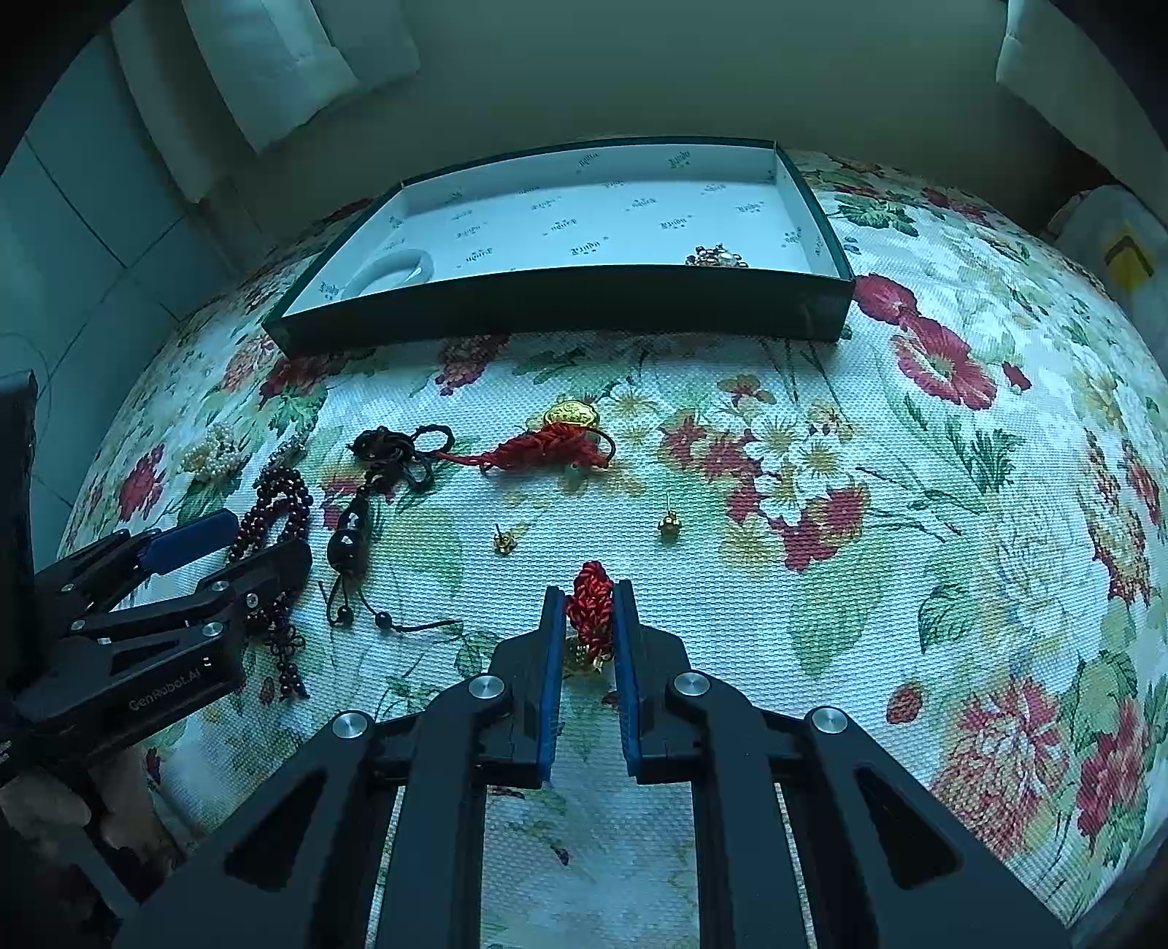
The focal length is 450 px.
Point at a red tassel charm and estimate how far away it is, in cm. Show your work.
Position in the image: (590, 607)
Edge pixels: (588, 657), (590, 561)
Size in pixels = sqrt((590 - 588)**2 + (657 - 561)**2) = 96 px
Actual size ~ 2.7 cm
Depth = focal length * actual size / size in pixels = 450 * 2.7 / 96 = 12.7 cm
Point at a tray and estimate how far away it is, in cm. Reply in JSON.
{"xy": [582, 235], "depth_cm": 25.2}
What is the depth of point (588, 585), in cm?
12.1
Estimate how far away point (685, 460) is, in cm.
15.7
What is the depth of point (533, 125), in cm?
43.6
